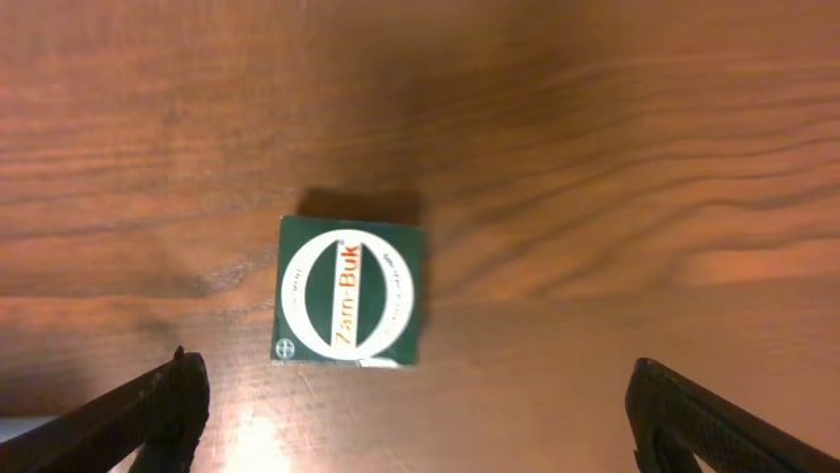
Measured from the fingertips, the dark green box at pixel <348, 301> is 0.094 m away.
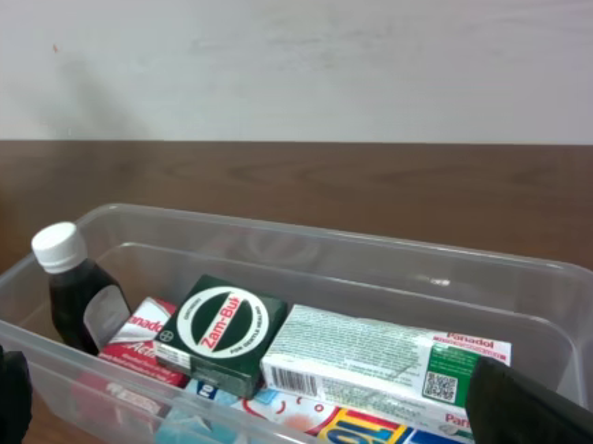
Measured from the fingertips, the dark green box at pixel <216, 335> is 0.172 m away.
